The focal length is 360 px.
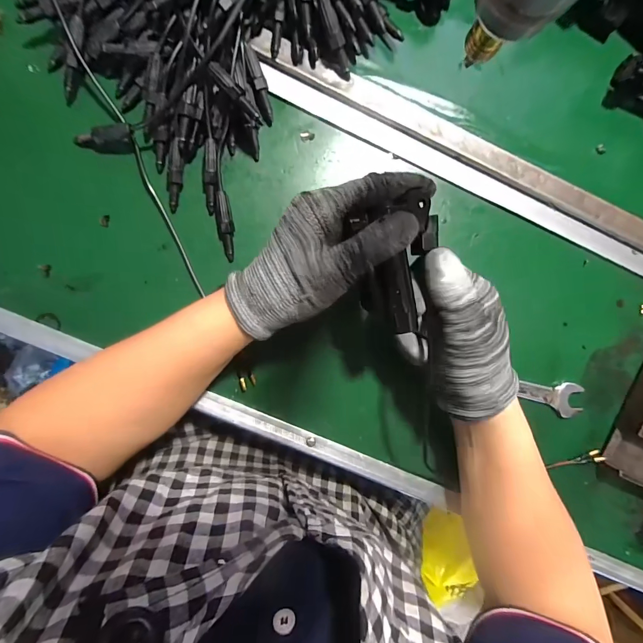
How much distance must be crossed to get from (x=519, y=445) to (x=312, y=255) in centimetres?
20.0

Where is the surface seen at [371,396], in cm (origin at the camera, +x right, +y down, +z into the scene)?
(4.5, 6.7, 31.8)

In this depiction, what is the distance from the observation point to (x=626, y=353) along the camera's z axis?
329mm

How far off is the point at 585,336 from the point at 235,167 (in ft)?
1.128

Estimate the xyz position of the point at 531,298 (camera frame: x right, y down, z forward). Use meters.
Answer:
(0.193, -0.021, 0.327)

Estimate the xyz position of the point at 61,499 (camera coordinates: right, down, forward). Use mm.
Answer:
(-155, 106, 212)

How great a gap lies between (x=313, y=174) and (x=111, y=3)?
7.27 inches

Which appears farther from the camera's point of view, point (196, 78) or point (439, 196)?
point (439, 196)

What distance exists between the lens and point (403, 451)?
315mm

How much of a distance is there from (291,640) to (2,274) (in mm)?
331

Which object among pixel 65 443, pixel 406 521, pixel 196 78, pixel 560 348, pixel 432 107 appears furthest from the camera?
pixel 406 521

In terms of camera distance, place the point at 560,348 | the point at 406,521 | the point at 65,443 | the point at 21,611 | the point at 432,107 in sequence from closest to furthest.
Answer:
1. the point at 21,611
2. the point at 65,443
3. the point at 432,107
4. the point at 560,348
5. the point at 406,521

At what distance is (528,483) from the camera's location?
0.255 meters

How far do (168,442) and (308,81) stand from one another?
1.199 ft

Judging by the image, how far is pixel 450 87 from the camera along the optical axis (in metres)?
0.298

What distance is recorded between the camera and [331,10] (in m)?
0.259

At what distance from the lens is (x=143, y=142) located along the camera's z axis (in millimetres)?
287

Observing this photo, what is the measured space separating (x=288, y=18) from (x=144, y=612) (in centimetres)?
37.7

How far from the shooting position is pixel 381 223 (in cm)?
20.2

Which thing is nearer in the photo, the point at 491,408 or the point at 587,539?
the point at 491,408

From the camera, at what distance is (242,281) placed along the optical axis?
22.4 centimetres

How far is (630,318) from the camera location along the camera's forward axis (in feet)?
1.074

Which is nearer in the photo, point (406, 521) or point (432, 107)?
point (432, 107)
